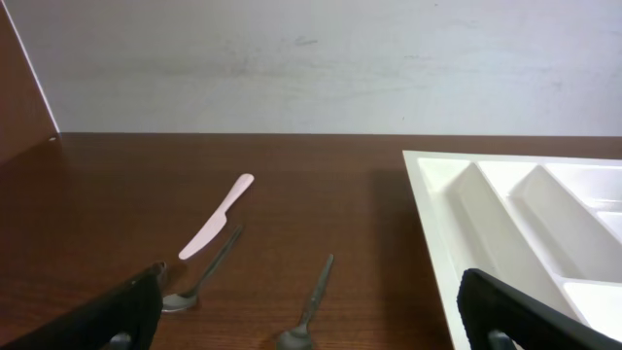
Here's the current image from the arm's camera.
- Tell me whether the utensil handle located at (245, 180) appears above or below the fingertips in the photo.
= above
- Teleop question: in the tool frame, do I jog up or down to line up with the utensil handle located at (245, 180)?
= down
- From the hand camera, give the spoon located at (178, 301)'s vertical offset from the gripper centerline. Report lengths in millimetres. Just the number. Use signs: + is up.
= -152
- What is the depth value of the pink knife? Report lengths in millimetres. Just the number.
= 381
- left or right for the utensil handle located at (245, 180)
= left
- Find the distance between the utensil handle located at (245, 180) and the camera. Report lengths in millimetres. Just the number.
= 458
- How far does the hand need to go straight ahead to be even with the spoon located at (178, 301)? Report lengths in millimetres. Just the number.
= 131
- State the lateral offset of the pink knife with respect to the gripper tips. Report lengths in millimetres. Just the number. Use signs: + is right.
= -115
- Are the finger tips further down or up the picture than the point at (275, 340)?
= up
